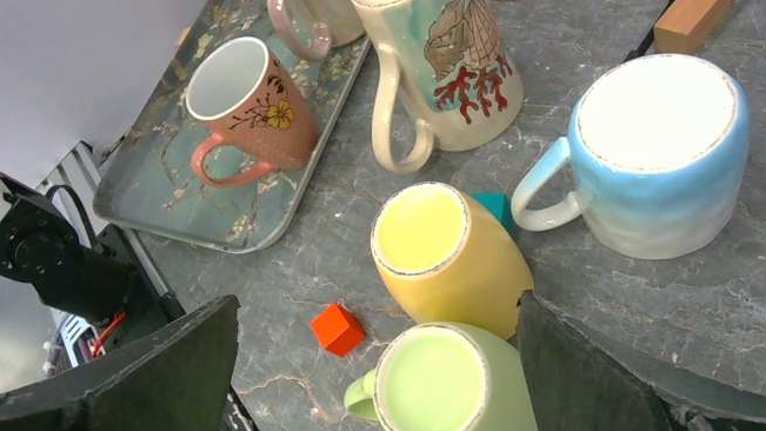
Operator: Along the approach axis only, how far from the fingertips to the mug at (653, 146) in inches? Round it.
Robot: 4 inches
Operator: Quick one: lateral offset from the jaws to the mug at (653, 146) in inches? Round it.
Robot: Right 5 inches
